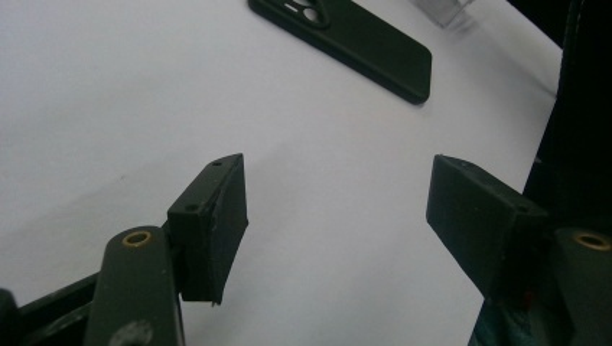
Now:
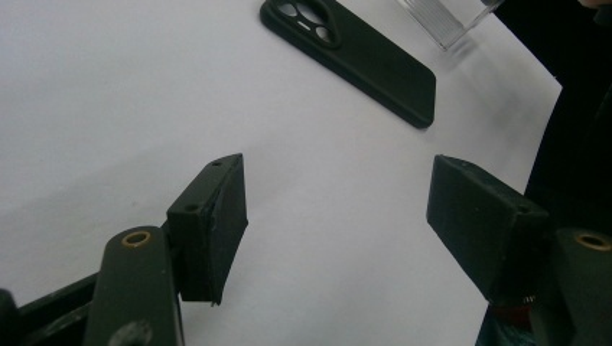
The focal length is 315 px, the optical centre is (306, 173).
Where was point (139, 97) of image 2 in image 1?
[128, 79]
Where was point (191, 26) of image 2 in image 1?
[179, 14]
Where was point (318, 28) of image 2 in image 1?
[306, 9]
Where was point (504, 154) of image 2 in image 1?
[509, 129]
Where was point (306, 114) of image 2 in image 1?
[296, 93]
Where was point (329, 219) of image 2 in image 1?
[320, 192]
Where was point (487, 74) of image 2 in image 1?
[489, 51]
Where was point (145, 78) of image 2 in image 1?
[133, 62]
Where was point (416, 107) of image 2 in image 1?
[411, 83]
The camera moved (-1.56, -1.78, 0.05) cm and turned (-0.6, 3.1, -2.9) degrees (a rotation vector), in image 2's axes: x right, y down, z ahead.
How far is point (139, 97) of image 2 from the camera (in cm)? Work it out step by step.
Match in image 1: (128, 79)
Lens distortion: small
Corrected for the turn = (128, 79) rotated by (0.6, -3.1, 2.9) degrees = (109, 63)
Parallax in y = 63 − 97 = -34 px
Pixels from centre = 63 − 173 = -110 px
Depth = (focal length × move down − pixels from centre × move ahead) / parallax = (315 × (-1.78) − (-110) × 0.05) / (-34) = (-560.7 − (-5.5)) / (-34) = -555.2 / (-34) = 16.3 cm
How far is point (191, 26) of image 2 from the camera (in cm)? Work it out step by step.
Match in image 1: (179, 14)
Lens distortion: small
Corrected for the turn = (179, 14) rotated by (0.6, -3.1, 2.9) degrees = (167, -1)
Parallax in y = -1 − 26 = -27 px
Pixels from centre = -1 − 173 = -174 px
Depth = (focal length × move down − pixels from centre × move ahead) / parallax = (315 × (-1.78) − (-174) × 0.05) / (-27) = (-560.7 − (-8.7)) / (-27) = -552 / (-27) = 20.4 cm
